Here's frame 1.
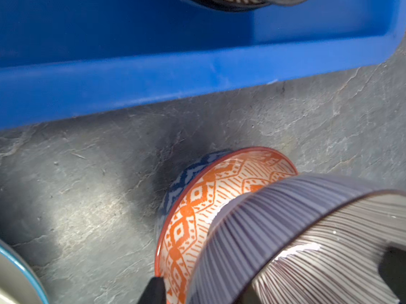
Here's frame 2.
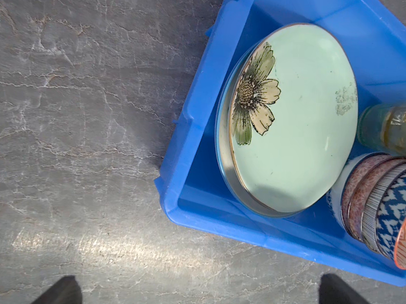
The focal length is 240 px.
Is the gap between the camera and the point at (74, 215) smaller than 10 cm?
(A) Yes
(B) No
B
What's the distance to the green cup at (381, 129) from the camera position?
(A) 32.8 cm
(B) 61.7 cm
A
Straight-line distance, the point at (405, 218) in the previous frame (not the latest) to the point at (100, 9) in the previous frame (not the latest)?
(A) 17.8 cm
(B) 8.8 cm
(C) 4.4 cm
A
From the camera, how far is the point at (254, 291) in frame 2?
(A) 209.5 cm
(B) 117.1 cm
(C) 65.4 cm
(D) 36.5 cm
D
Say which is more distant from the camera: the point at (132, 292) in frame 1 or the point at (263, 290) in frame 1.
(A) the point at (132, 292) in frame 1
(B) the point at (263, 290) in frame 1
A
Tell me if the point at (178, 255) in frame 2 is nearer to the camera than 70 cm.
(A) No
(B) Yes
B
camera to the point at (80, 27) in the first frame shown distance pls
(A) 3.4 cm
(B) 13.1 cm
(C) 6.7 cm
B
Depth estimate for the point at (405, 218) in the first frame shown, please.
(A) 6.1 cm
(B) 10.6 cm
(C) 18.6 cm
B
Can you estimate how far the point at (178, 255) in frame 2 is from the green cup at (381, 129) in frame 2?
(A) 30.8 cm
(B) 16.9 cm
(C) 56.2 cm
A
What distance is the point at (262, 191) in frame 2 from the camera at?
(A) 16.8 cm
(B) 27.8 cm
B
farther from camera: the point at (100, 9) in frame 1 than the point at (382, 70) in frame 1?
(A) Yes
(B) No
B
